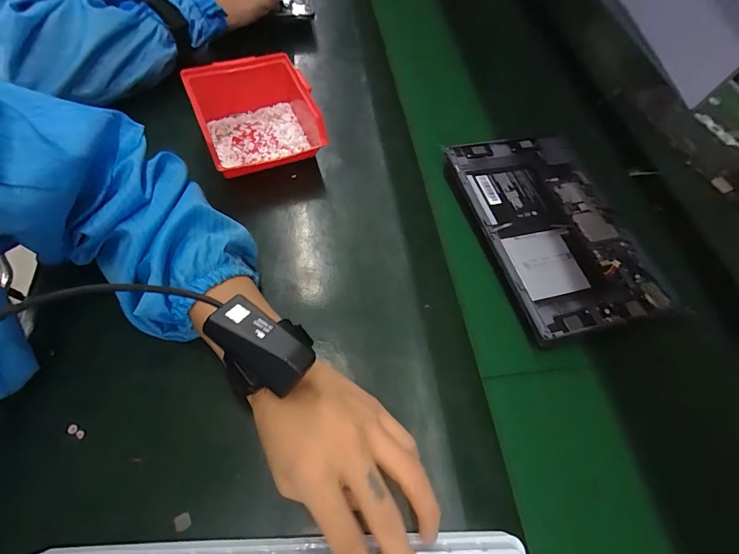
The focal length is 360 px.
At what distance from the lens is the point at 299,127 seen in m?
0.445

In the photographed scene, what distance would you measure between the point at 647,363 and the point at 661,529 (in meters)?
0.157

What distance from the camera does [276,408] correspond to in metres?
0.238

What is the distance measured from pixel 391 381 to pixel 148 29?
1.594 feet

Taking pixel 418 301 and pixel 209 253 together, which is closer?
pixel 209 253

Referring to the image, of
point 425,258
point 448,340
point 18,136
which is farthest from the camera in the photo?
point 425,258

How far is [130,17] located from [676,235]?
2.262 ft

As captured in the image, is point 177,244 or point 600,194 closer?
point 177,244

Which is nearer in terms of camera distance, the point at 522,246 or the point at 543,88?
the point at 522,246

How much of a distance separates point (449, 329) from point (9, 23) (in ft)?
1.667

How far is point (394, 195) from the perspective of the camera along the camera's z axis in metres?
0.408

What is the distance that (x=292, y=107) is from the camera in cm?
45.3

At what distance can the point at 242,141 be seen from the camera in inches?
16.82

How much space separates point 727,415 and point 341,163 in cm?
46.5

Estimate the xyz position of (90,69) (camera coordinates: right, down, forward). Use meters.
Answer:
(-0.300, -0.223, 0.383)

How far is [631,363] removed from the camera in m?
0.363

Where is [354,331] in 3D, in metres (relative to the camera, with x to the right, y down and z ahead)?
(-0.014, 0.051, 0.332)

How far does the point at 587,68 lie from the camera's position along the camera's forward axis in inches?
36.60

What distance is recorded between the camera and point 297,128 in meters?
0.444

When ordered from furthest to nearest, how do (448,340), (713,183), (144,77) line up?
(713,183) > (144,77) > (448,340)

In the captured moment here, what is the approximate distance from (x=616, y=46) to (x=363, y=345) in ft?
3.403

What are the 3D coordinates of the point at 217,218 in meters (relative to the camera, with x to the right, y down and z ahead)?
(-0.130, -0.050, 0.305)

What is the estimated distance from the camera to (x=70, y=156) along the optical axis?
0.801 feet
